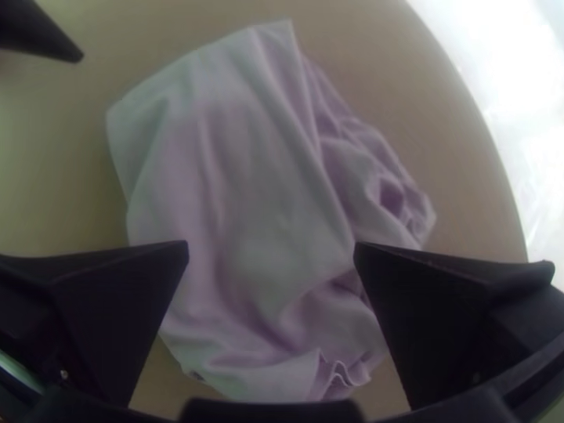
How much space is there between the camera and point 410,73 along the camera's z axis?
0.865 ft

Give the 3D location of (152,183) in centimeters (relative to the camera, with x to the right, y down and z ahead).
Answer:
(-6.8, -1.3, 12.9)

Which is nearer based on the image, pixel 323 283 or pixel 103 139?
pixel 323 283

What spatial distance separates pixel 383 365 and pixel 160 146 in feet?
0.97

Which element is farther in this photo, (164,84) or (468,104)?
(468,104)

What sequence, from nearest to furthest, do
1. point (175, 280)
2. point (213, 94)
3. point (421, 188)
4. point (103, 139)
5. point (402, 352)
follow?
point (402, 352) → point (175, 280) → point (213, 94) → point (103, 139) → point (421, 188)

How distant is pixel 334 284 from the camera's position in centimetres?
15.0

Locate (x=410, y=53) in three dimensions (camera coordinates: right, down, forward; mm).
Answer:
(165, -191, 266)

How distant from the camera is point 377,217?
14.6 cm

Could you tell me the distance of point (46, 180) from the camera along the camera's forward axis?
194 mm

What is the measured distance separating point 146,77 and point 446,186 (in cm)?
34.1

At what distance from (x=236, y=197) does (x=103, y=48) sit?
24.2 cm

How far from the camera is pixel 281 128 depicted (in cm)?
13.7

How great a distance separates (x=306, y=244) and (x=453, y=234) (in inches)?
8.83

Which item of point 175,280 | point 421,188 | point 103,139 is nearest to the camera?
point 175,280

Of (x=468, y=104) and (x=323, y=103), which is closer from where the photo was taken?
(x=323, y=103)

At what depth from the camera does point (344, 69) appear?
0.25 m

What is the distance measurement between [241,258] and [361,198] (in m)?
0.07

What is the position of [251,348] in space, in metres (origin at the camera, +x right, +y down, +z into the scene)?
(-0.017, 0.078, 0.138)

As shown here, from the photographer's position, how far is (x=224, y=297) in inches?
5.66

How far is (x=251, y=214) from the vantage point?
14.4cm

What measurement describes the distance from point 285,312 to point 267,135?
9.6cm

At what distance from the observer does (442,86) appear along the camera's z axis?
272 millimetres
